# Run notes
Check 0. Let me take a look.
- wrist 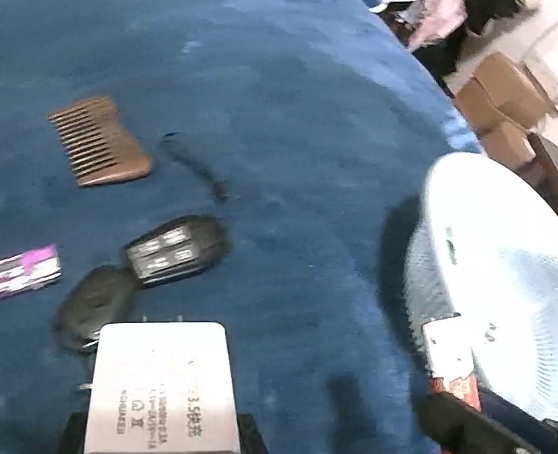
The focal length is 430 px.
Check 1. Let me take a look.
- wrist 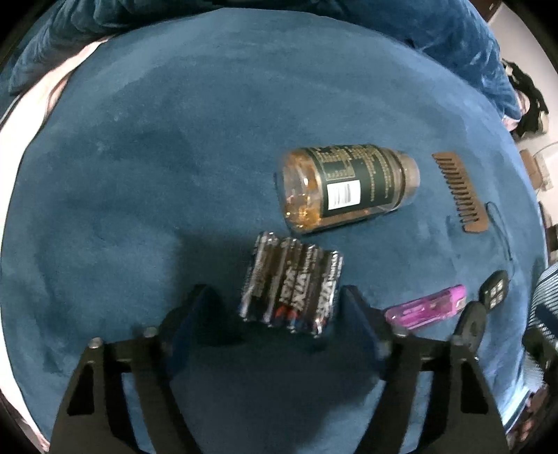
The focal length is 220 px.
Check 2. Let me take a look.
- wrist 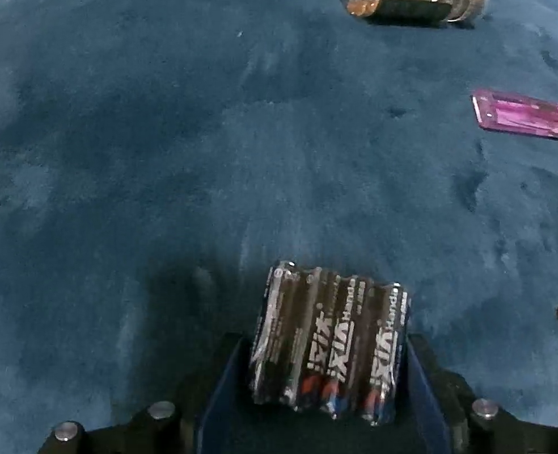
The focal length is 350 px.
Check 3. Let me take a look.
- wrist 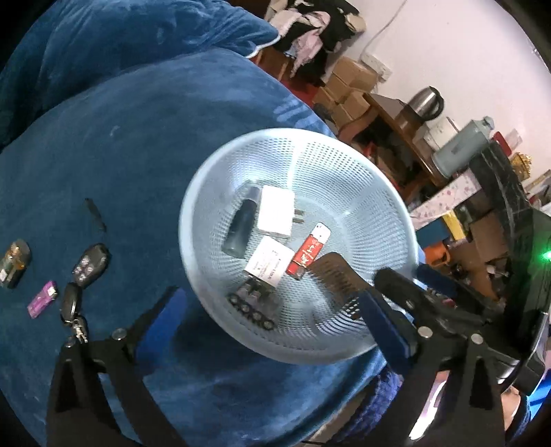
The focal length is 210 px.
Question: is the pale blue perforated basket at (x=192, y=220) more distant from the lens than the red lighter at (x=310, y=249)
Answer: Nope.

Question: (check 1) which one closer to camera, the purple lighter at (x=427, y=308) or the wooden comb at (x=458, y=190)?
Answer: The purple lighter.

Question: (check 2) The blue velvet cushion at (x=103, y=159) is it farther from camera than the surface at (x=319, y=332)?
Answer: Yep.

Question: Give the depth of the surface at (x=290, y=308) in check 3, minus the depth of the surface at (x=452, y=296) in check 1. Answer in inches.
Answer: 4.6 inches.

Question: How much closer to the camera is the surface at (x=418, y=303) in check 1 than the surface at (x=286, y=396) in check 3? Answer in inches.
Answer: 2.8 inches.

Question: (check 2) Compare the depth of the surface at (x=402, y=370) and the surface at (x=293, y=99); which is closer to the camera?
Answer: The surface at (x=402, y=370).

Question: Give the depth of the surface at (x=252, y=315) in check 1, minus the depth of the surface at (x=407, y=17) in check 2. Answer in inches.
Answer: -2.9 inches.

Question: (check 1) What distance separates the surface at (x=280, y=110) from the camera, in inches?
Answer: About 6.1 inches.

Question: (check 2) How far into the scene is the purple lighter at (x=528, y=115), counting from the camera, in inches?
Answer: About 5.6 inches.

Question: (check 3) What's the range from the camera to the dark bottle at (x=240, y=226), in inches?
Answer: About 9.2 inches.

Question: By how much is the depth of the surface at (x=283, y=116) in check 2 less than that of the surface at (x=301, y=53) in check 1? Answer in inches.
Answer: 2.1 inches.

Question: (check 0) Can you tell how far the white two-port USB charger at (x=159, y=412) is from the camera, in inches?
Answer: About 3.8 inches.

